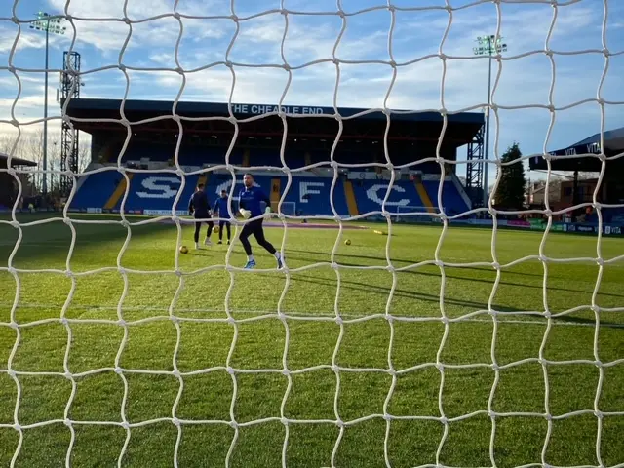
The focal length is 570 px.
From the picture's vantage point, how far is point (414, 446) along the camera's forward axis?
254cm

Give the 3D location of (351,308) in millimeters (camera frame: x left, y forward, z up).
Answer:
(-389, 5617, -734)

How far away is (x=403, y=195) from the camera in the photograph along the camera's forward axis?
32625mm

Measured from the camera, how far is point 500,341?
4410mm

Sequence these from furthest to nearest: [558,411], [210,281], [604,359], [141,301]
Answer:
[210,281]
[141,301]
[604,359]
[558,411]

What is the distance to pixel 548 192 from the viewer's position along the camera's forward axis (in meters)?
2.76

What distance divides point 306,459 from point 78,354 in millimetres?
2000

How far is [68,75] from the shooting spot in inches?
103

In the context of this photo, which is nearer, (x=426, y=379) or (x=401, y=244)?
(x=426, y=379)

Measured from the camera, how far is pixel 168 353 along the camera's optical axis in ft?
12.5

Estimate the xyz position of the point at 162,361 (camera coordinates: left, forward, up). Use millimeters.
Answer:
(960, 3658, -816)

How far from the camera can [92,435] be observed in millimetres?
2570

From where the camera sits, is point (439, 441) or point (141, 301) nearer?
point (439, 441)

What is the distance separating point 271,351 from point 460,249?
10208 millimetres

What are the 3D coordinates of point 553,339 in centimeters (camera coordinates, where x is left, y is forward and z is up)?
(-188, 445, -82)

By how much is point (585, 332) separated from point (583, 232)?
909 inches

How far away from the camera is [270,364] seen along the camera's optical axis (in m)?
3.68

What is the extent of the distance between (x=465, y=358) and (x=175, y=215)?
236 cm

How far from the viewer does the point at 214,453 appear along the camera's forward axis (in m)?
2.44

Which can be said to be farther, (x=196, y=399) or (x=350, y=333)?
(x=350, y=333)

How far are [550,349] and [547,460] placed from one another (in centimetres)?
187

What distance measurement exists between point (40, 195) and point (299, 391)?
105 feet

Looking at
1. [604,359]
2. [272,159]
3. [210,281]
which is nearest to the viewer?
[604,359]
